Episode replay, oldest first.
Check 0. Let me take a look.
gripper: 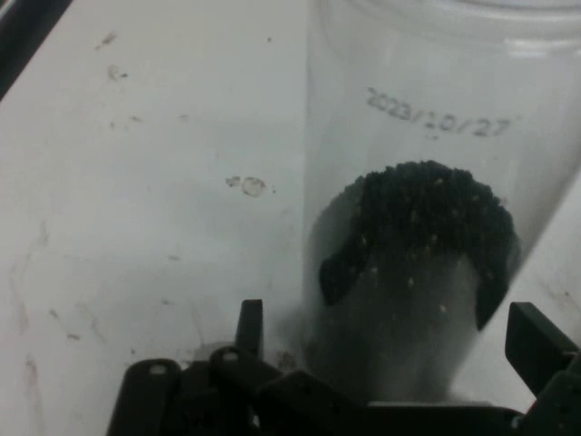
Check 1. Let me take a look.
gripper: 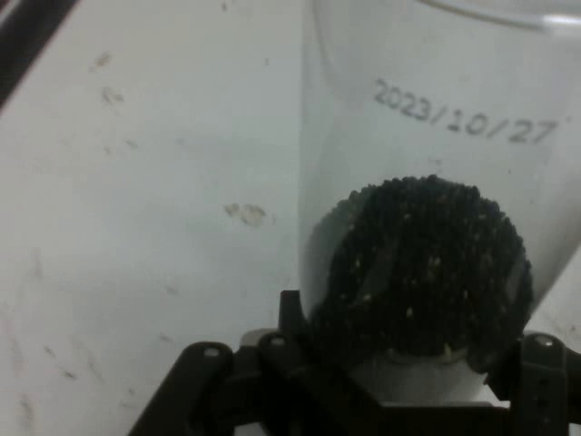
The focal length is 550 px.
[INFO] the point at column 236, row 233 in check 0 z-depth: 26.2 centimeters
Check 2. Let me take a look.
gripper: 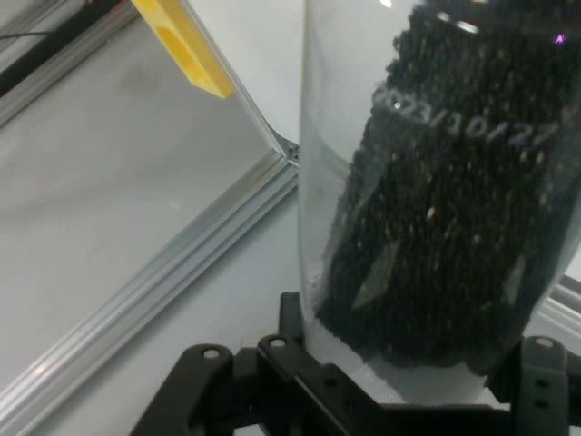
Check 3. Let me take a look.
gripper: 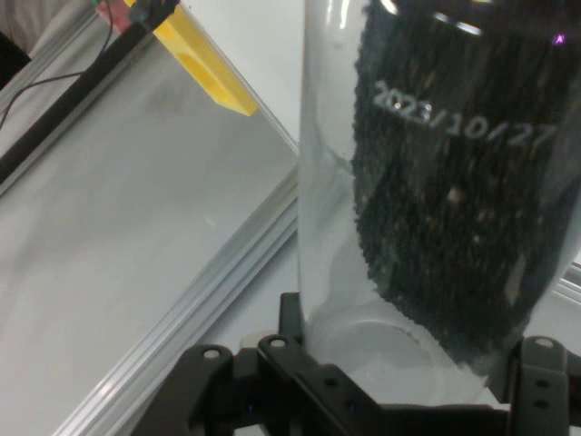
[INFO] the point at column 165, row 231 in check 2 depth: 105.1 centimeters
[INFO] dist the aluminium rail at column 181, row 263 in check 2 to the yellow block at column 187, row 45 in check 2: 34.0 centimeters
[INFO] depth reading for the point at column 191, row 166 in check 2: 115.6 centimeters
